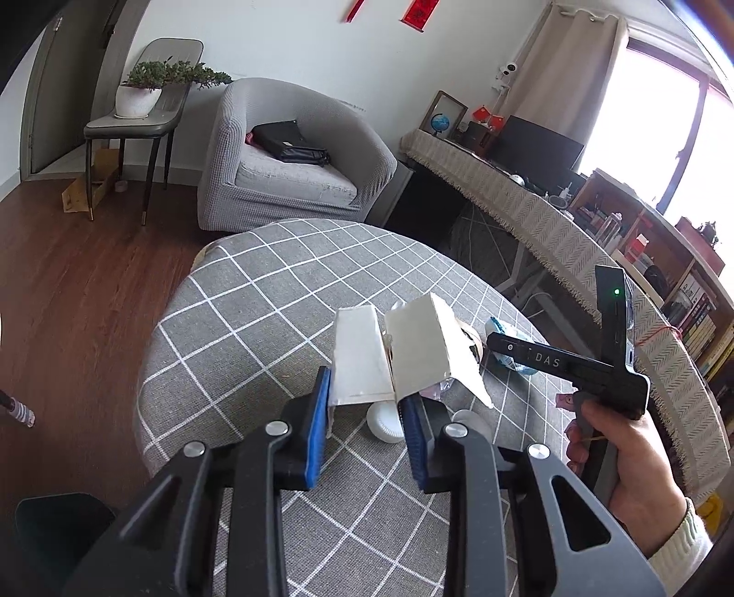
Which one is more in the foreground, the round table at column 257, row 294 or the torn white cardboard box at column 404, row 354? -> Should be the torn white cardboard box.
Please tell me the depth of pixel column 459, row 227 as seen from the camera. Answer in cm. -> Roughly 170.3cm.
Less than 5.7cm between the lens and pixel column 414, row 532? True or false? -> False
Does pixel column 311, row 524 lie farther from the camera than pixel column 205, row 450? True or false? -> True
Report the depth value at pixel column 388, row 533. Answer in cm. -> I'd say 11.2cm.
Is pixel column 144, row 373 at less than 7cm from the camera? True or false? -> False
What's the depth of pixel column 389, row 172 in this frame? Answer in cm. -> It's about 101.3cm away.
what is distance between the torn white cardboard box at column 404, row 354 and pixel column 144, row 373
Answer in cm. -> The distance is about 14.1cm.
